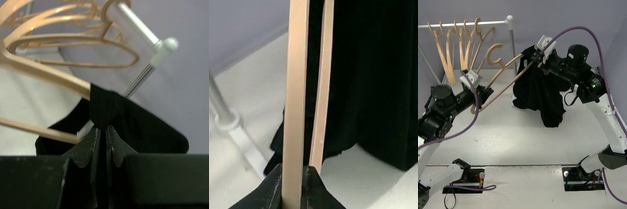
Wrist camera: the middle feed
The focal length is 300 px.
<question>Who is nearer to the camera, point (262, 105) or point (368, 190)?</question>
<answer>Point (368, 190) is the nearer one.</answer>
<question>Could you estimate how far point (216, 204) is from the camera, in m?</question>
<answer>About 0.541 m.</answer>
<question>How far do you reckon point (245, 143) is from point (262, 105), in m?</question>
<answer>Just about 0.118 m.</answer>
<question>Give me the depth of point (224, 60). [m]</question>
<answer>Roughly 0.785 m from the viewpoint.</answer>
<question>Report the depth value at point (354, 159). [m]</question>
<answer>Estimated at 0.593 m.</answer>
<question>For this image, determine the depth of point (292, 64). [m]</question>
<answer>0.110 m from the camera.</answer>
<question>the depth at point (245, 143), in m?</question>
<answer>Approximately 0.602 m.</answer>
